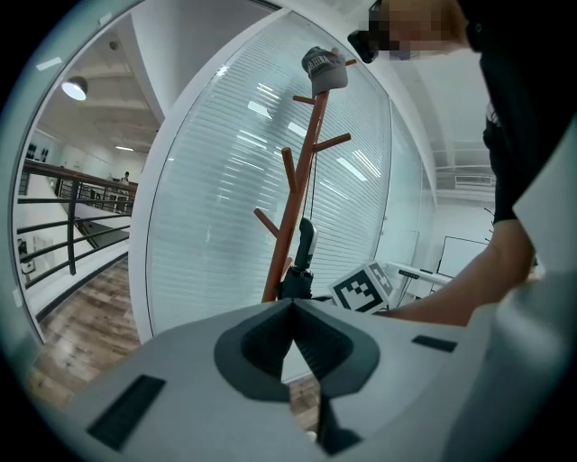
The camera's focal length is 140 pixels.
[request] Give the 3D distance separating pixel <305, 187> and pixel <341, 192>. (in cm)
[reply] 33.8
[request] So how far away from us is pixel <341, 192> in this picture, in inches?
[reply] 22.0
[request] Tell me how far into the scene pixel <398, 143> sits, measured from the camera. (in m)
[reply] 0.819
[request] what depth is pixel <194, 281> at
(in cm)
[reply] 33.7
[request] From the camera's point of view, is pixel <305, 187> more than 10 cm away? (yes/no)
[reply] Yes
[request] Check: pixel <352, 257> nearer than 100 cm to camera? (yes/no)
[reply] Yes
